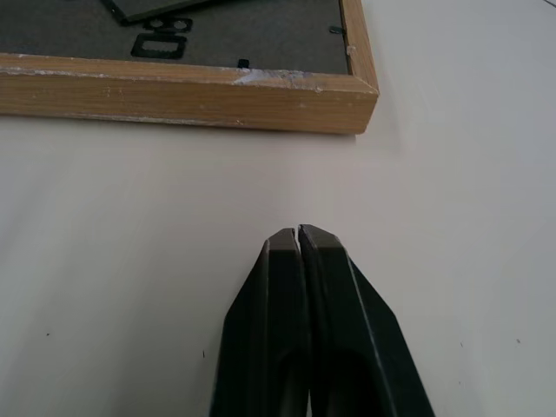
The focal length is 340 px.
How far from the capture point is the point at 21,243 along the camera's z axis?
106 millimetres

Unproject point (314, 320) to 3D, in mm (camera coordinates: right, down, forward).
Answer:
(8, 20, 63)

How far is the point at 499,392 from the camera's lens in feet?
0.304

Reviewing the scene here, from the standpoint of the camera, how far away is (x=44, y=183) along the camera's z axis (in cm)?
12.0

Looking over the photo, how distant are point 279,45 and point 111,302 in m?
0.112

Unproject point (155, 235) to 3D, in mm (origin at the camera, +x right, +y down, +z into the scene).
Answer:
(-38, 9, 111)

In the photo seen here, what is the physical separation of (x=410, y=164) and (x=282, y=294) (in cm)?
9.7

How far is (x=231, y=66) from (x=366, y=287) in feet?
0.317

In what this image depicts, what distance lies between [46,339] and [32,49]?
10.2cm

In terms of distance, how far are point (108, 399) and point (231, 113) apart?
0.099 metres

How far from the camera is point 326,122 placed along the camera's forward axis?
5.26 inches

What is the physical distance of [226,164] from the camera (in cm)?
13.1

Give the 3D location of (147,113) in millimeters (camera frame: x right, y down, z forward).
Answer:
(-48, -36, 130)

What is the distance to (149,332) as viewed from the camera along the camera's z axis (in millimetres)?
95

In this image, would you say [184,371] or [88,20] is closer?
[184,371]

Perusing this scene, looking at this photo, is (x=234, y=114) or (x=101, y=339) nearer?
(x=101, y=339)

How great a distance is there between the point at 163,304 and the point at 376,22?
18.2cm

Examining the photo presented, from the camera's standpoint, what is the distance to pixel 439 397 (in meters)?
0.091

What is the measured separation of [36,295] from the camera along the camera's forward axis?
0.098 meters

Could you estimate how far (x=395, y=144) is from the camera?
0.471 ft
